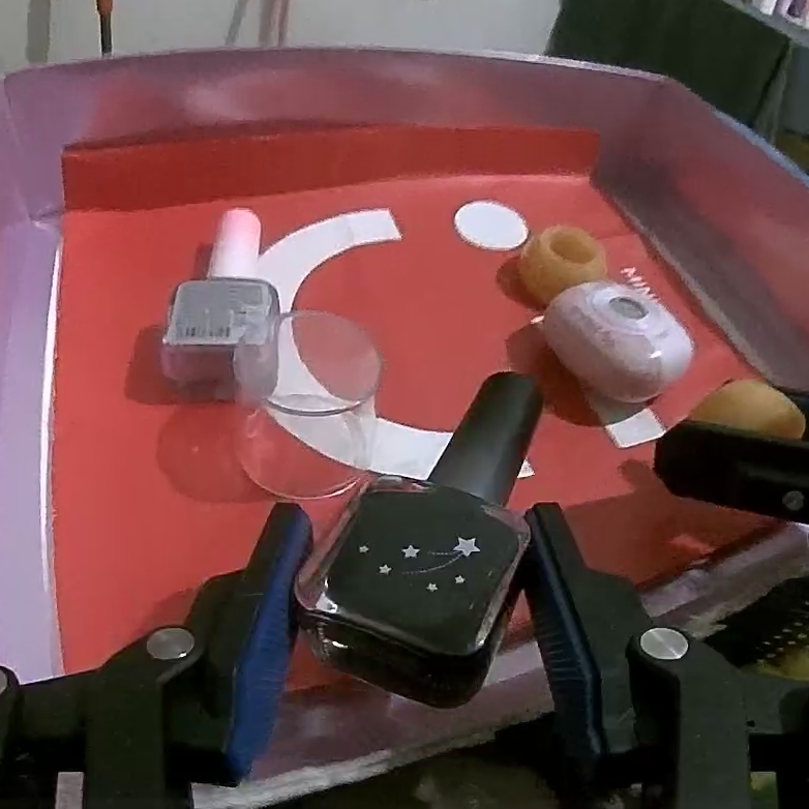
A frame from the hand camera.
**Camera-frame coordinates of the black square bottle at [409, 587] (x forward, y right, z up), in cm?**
(9.8, 0.0, -3.7)

